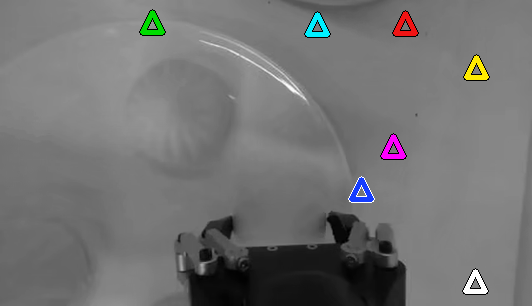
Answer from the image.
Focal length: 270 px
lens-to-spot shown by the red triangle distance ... 295 millimetres.
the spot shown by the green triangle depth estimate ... 235 millimetres.
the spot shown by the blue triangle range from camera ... 268 millimetres.
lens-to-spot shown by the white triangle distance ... 293 millimetres.
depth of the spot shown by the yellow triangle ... 312 millimetres.
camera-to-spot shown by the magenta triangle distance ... 280 millimetres.
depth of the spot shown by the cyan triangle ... 271 millimetres.
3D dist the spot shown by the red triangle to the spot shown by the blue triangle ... 189 millimetres.
